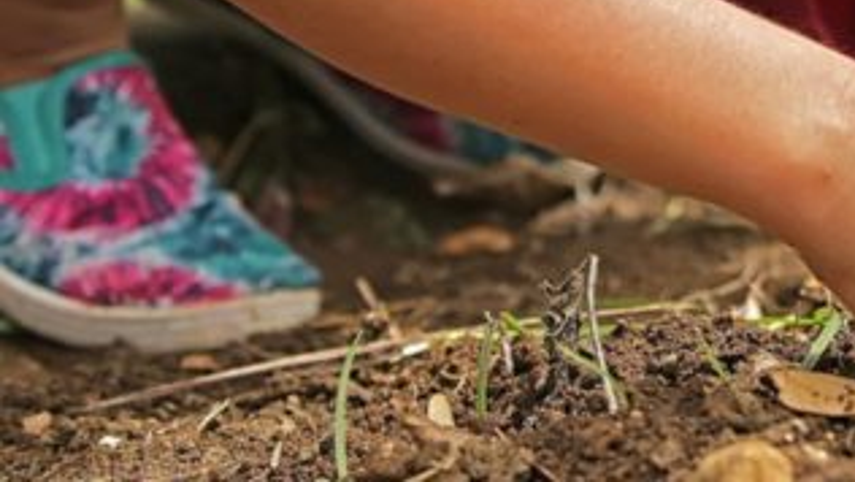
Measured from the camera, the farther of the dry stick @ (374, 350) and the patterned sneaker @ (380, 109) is the patterned sneaker.
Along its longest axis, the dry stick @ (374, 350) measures 17.6 cm.
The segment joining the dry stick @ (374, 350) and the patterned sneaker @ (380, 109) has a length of 20.1 cm.
